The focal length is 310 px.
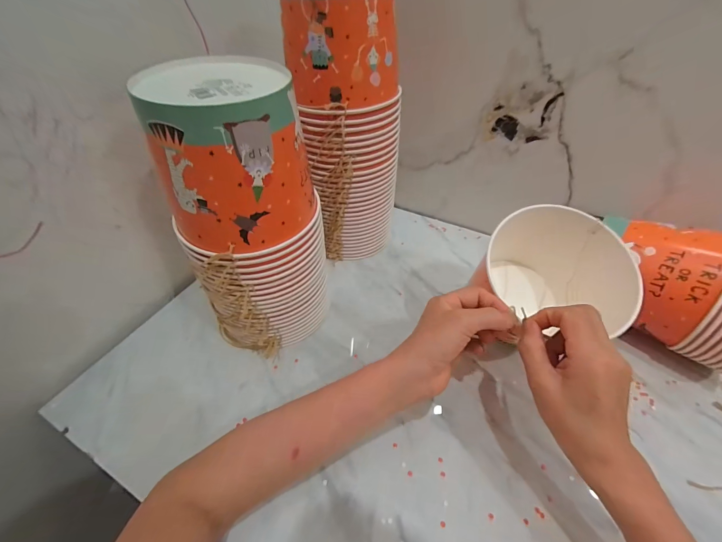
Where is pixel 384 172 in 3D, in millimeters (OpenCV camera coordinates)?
(38, -155, 491)

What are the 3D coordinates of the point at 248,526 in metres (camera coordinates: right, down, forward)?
(-0.110, 0.249, 0.303)

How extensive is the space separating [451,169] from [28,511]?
33.01 inches

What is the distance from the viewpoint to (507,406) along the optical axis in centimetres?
38.5

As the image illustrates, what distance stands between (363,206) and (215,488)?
39.5 centimetres

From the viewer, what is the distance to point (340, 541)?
296mm

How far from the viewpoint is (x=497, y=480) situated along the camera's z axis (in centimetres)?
33.1

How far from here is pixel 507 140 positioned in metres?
0.496

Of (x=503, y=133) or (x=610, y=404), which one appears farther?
(x=503, y=133)

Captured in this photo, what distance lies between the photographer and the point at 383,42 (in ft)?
1.189

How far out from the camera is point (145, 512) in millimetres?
252

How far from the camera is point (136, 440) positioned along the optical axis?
1.155ft

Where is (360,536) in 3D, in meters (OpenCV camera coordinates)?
(-0.001, 0.256, 0.300)

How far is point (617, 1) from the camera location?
13.96 inches

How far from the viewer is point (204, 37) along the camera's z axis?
0.414 meters

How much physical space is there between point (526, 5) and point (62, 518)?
98.9 centimetres

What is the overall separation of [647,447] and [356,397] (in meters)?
0.350

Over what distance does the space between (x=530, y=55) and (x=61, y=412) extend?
0.748 metres

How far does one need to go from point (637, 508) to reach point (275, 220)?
0.367 meters

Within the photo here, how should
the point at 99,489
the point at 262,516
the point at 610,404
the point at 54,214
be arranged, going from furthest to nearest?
the point at 99,489 → the point at 54,214 → the point at 262,516 → the point at 610,404

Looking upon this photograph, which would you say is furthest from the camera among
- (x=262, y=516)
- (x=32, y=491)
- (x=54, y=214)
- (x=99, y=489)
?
(x=99, y=489)

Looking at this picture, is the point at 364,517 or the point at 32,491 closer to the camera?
the point at 364,517

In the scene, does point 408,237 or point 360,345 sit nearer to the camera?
point 360,345
